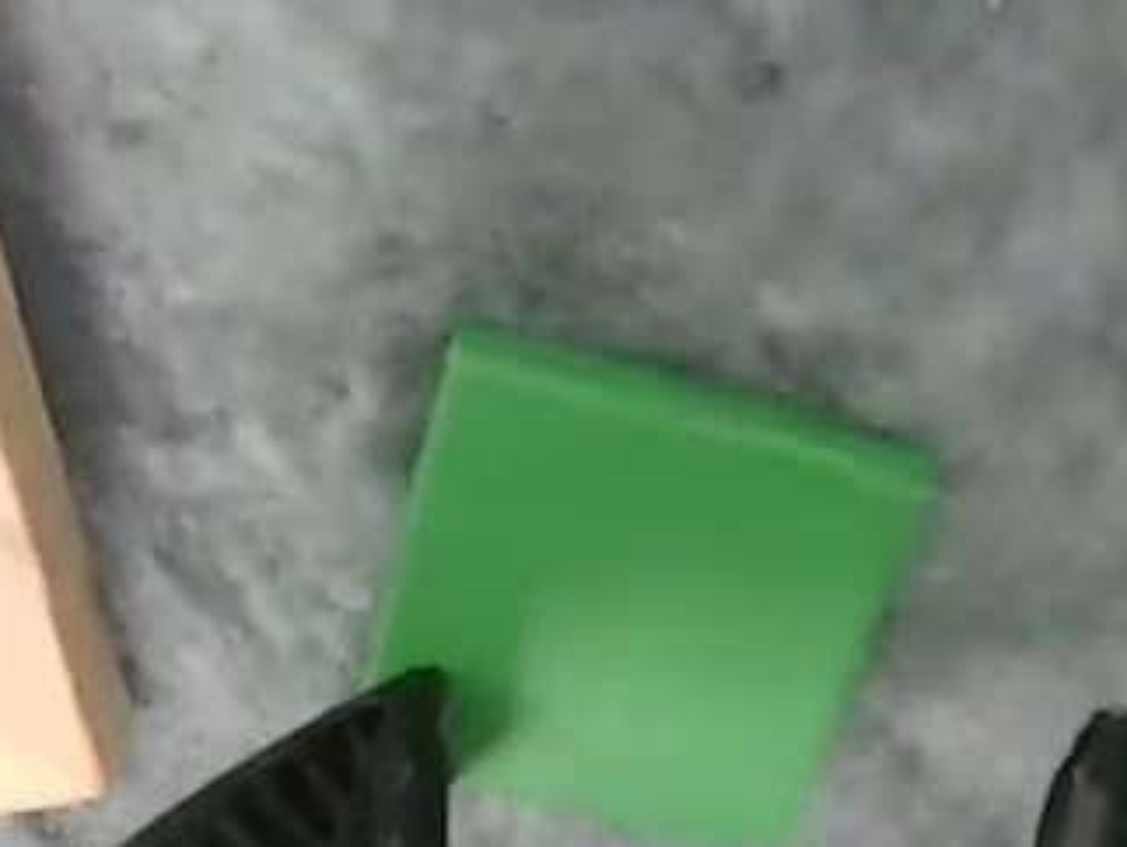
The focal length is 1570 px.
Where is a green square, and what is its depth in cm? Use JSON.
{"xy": [645, 572], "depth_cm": 11.5}
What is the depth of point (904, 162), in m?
0.108
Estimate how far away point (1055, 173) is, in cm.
10.9
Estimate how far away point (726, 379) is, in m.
0.116
